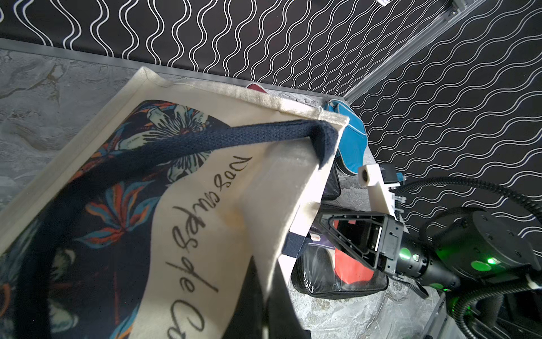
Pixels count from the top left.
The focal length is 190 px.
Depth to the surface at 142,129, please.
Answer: 18.6 cm
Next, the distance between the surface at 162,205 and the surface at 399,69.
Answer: 87.1 cm
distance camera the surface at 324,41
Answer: 53.4 cm
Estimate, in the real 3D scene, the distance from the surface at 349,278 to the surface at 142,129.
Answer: 48.9 cm
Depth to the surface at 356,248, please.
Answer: 25.9 cm
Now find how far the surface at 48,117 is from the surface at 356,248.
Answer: 46.6 cm
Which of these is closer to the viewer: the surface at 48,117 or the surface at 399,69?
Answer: the surface at 48,117
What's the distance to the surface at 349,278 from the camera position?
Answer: 43.6 cm
